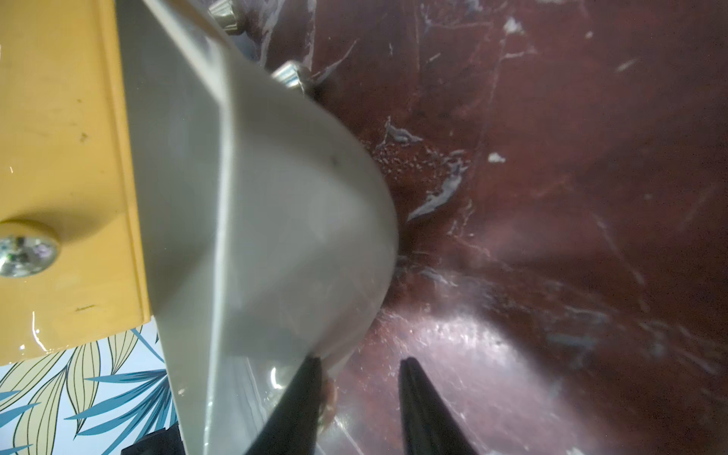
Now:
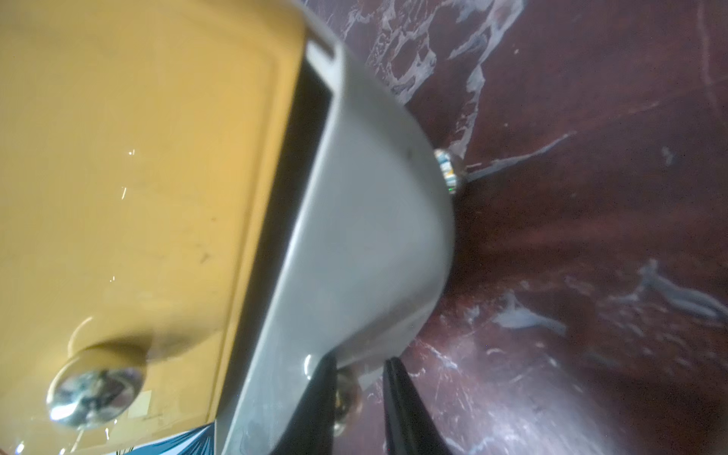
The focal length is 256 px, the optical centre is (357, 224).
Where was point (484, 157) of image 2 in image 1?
[321, 66]
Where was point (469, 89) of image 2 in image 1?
[309, 10]
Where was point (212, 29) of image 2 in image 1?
out of view
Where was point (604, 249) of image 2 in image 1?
[373, 116]
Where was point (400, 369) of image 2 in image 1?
on the gripper
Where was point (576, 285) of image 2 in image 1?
[364, 144]
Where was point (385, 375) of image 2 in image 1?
on the gripper
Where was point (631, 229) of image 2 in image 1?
[381, 100]
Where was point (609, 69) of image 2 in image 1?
out of view
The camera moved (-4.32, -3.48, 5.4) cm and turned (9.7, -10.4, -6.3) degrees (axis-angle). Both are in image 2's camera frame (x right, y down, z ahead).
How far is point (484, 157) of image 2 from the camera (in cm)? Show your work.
In image 1: (321, 66)
Lens distortion: small, but non-square pixels can throw off triangulation
Depth ≈ 12.1 cm
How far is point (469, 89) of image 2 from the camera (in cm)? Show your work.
In image 1: (309, 10)
Lens distortion: small, but non-square pixels can throw off triangulation
Depth ≈ 13.0 cm
